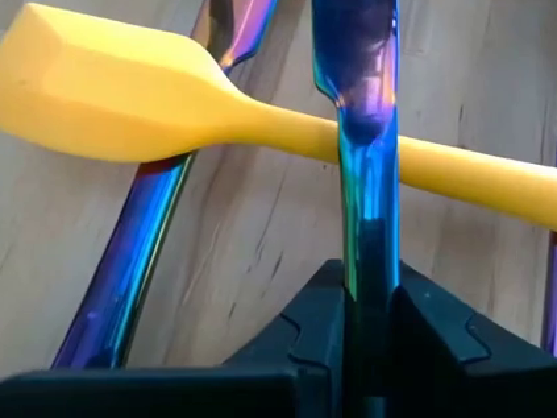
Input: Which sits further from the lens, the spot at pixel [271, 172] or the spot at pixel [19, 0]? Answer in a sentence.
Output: The spot at pixel [19, 0] is the farther one.
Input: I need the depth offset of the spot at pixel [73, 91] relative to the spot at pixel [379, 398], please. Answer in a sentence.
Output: I'd say 22 millimeters.
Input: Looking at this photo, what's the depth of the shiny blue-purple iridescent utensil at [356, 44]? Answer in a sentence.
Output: The shiny blue-purple iridescent utensil at [356, 44] sits about 85 millimeters away.
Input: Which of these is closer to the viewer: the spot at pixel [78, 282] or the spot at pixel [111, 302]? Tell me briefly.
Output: the spot at pixel [111, 302]
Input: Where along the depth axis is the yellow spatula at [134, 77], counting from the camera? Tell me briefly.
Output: Roughly 101 millimeters.
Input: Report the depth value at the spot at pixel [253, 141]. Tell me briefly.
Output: Around 100 millimeters.
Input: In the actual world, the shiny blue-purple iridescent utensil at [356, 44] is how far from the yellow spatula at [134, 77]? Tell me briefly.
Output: About 51 millimeters, straight-line.
